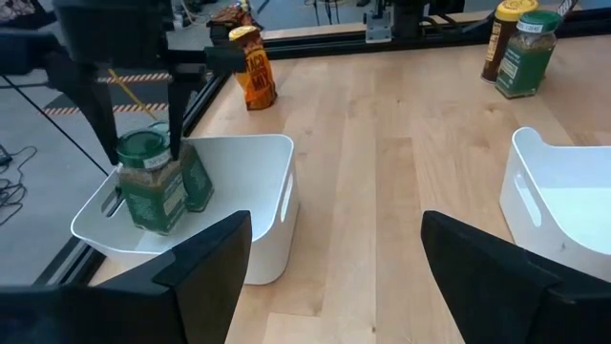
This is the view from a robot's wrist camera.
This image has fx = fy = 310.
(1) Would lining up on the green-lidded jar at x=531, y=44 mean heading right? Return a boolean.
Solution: true
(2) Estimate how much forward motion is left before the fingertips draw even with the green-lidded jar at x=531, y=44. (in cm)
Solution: about 33.1 centimetres
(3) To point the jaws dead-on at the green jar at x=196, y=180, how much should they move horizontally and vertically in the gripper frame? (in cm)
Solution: left by 13.8 centimetres, down by 7.0 centimetres
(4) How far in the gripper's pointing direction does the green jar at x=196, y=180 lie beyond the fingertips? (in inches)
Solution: about 9.1 inches
